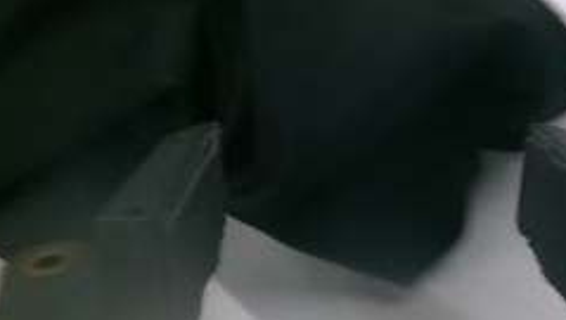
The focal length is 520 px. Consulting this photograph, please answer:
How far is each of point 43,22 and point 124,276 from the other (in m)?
0.13

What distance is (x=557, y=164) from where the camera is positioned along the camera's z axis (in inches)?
3.16

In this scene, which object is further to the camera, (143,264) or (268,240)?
(268,240)

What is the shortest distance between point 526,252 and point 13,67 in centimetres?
16.8

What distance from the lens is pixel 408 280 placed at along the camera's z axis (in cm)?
14.0

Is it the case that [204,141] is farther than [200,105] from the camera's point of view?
No

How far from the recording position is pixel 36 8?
0.17 metres

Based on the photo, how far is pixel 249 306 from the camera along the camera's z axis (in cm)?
14.5

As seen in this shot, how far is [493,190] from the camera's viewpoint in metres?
0.16

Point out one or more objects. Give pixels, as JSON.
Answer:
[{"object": "black cloth", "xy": [299, 55]}]

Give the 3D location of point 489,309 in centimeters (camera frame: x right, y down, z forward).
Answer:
(5.4, 3.9, 13.4)

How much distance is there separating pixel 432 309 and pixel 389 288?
0.01 m

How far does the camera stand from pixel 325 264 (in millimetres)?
150

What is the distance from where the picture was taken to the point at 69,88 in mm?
164

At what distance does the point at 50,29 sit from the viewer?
171mm

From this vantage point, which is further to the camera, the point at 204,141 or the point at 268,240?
the point at 268,240

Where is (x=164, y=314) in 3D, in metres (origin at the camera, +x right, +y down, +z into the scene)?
(-0.015, 0.020, 0.071)
